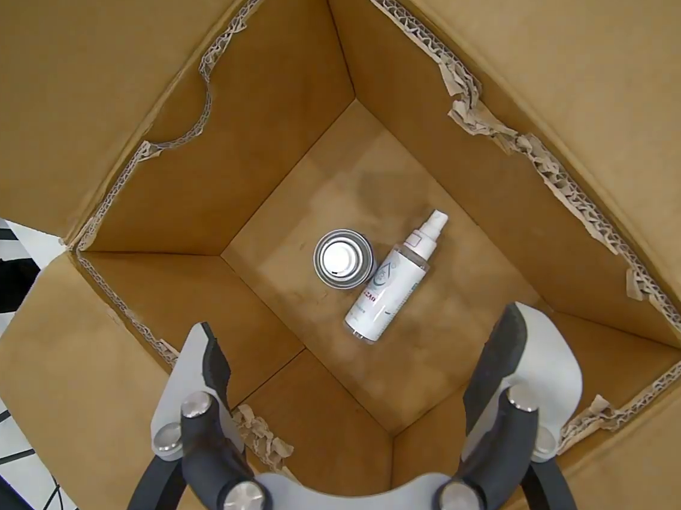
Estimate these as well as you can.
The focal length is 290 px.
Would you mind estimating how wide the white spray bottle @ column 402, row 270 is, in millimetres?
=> 39 mm
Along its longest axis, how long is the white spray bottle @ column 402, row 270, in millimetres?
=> 141 mm
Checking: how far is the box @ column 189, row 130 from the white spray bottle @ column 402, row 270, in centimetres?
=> 19.0 cm
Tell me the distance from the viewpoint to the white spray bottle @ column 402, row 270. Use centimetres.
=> 26.6 cm
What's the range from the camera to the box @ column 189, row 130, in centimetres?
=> 18.2 cm
